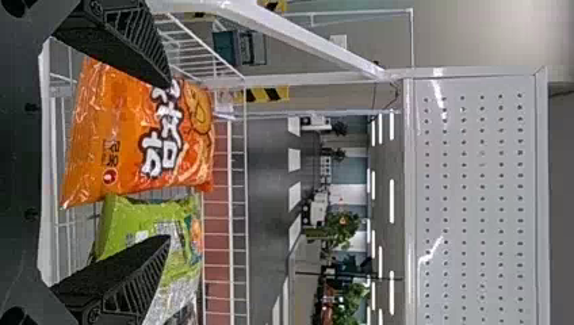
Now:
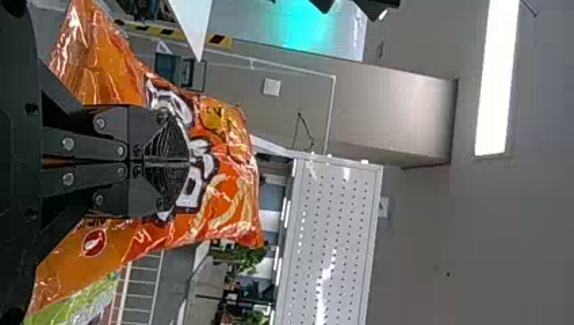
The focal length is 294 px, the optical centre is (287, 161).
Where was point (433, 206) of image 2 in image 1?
[570, 146]
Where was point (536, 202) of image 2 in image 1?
out of view
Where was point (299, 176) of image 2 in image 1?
[410, 104]
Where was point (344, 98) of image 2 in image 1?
[426, 35]
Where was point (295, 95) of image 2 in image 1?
[366, 46]
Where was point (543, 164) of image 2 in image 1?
out of view
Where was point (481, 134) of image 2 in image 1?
out of view
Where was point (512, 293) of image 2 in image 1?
out of view
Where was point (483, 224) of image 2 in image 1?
out of view
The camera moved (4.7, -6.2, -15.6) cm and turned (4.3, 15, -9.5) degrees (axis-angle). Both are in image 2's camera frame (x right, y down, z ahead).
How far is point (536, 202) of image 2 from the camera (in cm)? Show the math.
Match in image 1: out of view, so can't triangulate
Depth by eye ≈ 162.9 cm
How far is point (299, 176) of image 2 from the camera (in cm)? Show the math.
Match in image 1: (410, 104)
Lens distortion: small
With the camera's turn undone = (410, 104) rotated by (-4.3, -15, 9.5) degrees = (332, 143)
Parallax in x = 332 − 299 = 33 px
Pixels from centre = 332 − 287 = 45 px
Depth = (focal length × move right − pixels from centre × move ahead) ÷ parallax = (294 × 4.7 − 45 × (-15.6)) ÷ 33 = (1381.8 − (-702)) ÷ 33 = 2083.8 ÷ 33 = 63.1 cm
